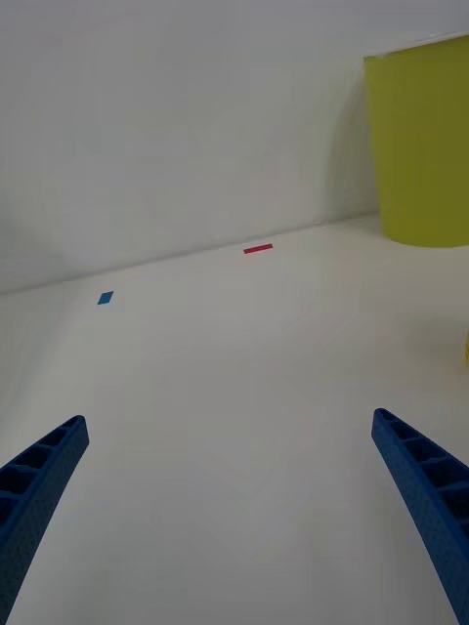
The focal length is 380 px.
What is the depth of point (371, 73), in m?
0.44
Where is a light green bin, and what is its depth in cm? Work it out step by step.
Pixel: (419, 146)
Edges: (416, 47), (416, 245)
Apparent size = 245 - 47 = 198 px
Physical size: about 22.5 cm
Distance from the camera = focal length * physical size / apparent size = 380 * 22.5 / 198 = 43.2 cm
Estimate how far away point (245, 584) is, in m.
0.21
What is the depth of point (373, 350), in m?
0.36
